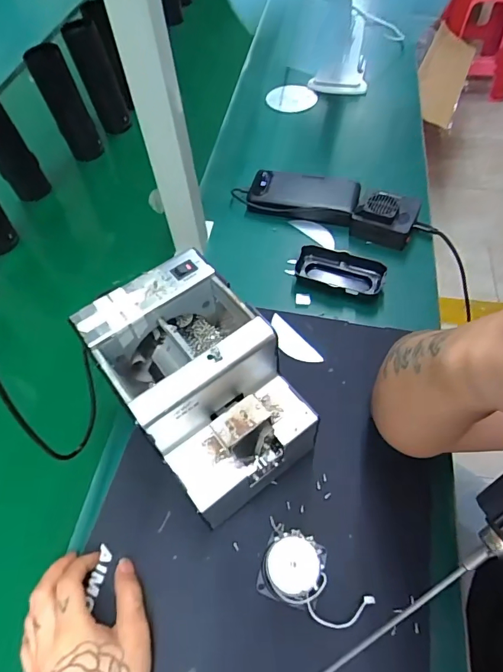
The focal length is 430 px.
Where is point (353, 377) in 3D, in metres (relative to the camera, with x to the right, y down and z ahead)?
(0.112, 0.045, 0.476)

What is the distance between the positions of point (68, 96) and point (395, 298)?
0.608 meters

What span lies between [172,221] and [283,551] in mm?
414

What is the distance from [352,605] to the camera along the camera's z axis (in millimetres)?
352

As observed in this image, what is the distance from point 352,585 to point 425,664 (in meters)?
0.074

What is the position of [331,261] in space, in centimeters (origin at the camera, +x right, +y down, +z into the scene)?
(10.4, -9.7, 56.7)

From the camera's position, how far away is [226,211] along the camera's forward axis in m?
0.652

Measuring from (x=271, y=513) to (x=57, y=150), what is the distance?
26.67 inches

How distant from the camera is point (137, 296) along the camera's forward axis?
362mm

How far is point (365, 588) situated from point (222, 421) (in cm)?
18.4

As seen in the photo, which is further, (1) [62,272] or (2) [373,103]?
(2) [373,103]

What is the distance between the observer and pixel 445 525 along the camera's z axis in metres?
0.384

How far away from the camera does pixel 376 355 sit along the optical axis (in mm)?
490

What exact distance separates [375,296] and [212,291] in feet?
0.775

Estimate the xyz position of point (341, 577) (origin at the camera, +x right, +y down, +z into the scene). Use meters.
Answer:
(0.076, 0.203, 0.365)

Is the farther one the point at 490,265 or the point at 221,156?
the point at 490,265

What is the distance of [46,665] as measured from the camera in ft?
1.009

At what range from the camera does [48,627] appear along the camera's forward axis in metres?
0.319

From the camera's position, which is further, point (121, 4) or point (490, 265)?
point (490, 265)

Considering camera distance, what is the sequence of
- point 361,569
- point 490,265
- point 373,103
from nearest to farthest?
point 361,569, point 373,103, point 490,265

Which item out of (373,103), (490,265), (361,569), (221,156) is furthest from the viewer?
(490,265)

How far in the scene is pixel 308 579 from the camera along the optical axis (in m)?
0.348

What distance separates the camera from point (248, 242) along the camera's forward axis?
61.6cm
